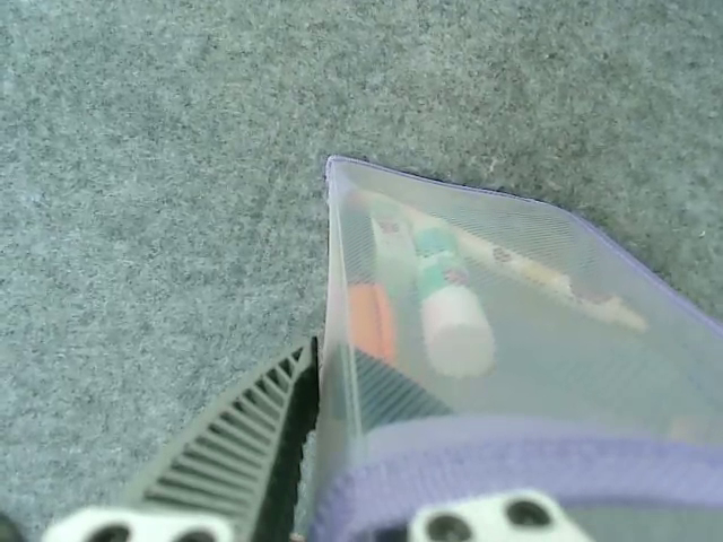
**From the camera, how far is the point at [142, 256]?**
About 0.227 meters

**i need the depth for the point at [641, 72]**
About 0.232 meters

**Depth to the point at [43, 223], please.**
About 0.223 meters

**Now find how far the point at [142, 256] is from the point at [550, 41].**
About 0.203 meters

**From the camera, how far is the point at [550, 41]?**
About 0.227 meters

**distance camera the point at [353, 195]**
About 0.229 meters

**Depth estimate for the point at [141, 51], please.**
About 0.216 meters

